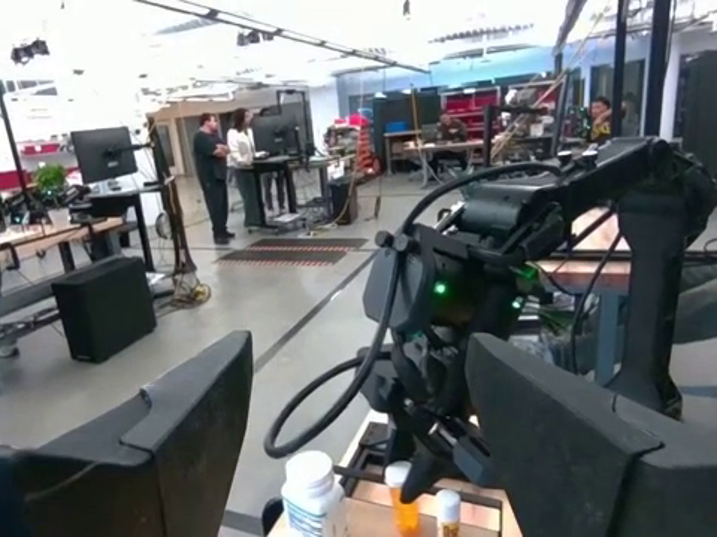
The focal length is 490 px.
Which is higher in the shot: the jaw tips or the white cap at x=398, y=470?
the jaw tips
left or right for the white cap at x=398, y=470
right
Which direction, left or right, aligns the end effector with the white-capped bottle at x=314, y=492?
left
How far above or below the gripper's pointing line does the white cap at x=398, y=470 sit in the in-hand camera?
down by 26.8 cm
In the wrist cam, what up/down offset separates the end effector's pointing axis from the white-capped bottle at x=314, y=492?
down by 25.6 cm
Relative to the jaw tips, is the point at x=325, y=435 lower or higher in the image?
lower
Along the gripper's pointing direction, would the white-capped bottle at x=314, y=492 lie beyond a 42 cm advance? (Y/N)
N
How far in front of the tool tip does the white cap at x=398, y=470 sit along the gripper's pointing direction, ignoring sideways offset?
about 25.9 cm
